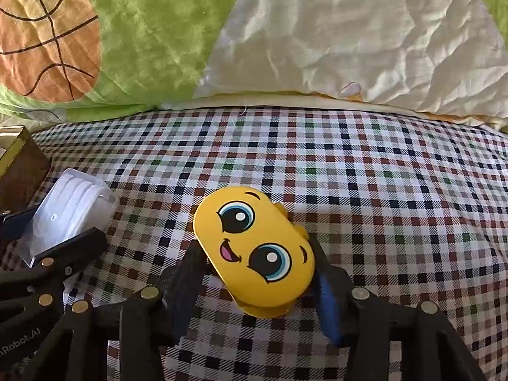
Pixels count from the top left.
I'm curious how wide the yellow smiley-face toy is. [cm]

3.8

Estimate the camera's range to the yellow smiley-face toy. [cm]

9.4

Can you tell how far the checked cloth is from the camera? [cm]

12.1

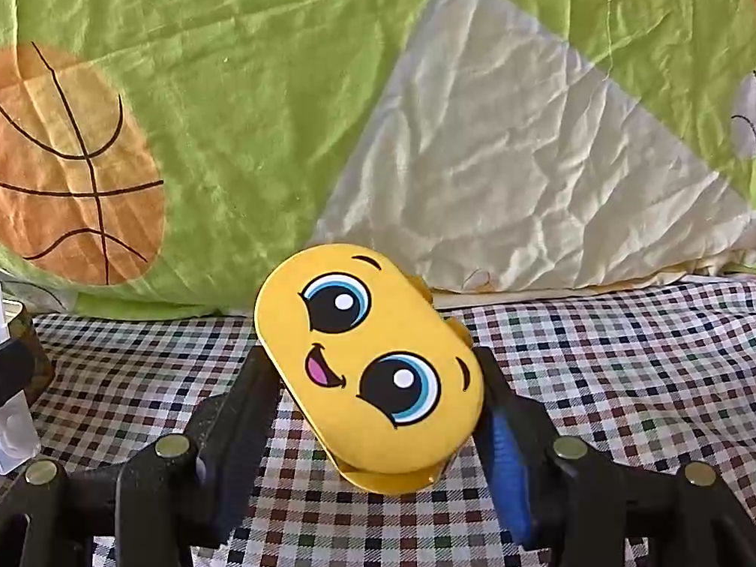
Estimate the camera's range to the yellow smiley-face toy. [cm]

9.3

